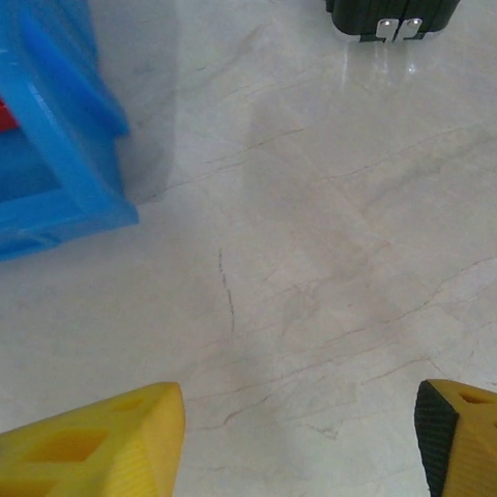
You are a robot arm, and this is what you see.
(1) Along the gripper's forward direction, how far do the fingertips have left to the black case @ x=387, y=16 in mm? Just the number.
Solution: 171
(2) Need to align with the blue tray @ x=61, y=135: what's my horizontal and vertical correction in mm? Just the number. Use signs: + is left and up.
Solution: (+84, +46)
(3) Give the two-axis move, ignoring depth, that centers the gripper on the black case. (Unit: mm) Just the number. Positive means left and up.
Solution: (-46, +89)
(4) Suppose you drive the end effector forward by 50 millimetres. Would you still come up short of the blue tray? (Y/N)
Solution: Y
